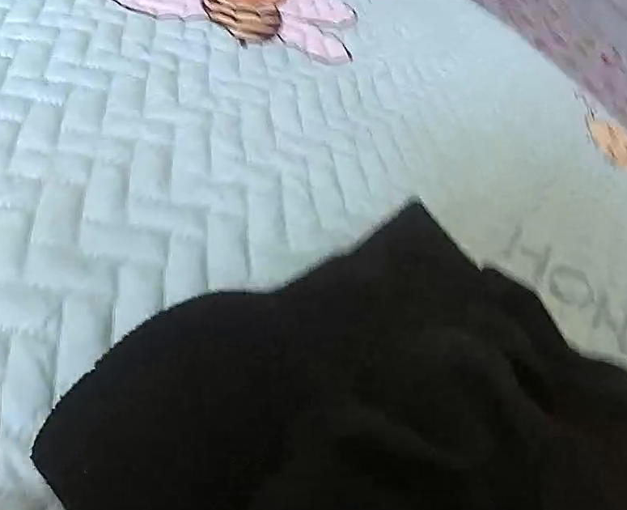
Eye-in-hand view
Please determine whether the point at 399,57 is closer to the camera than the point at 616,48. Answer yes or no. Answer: Yes.
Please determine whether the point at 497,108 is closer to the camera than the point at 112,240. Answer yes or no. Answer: No.
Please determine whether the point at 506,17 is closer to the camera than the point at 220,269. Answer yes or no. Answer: No.
